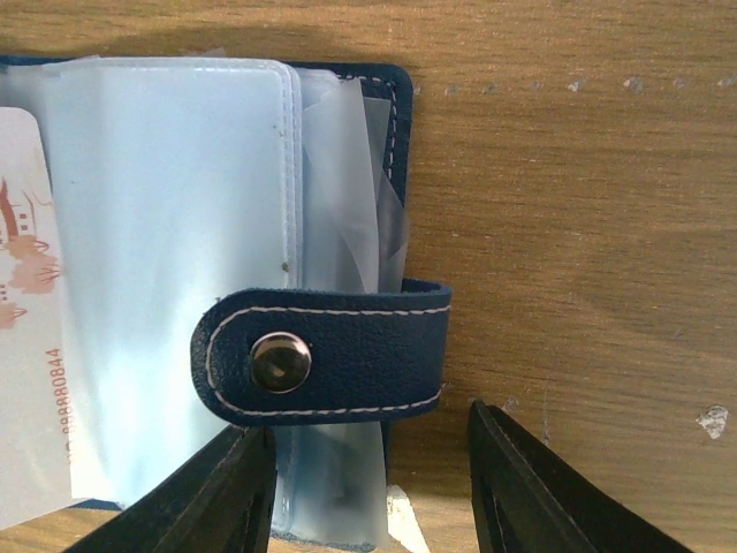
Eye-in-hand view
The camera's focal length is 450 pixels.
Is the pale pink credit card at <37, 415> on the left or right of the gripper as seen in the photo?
left
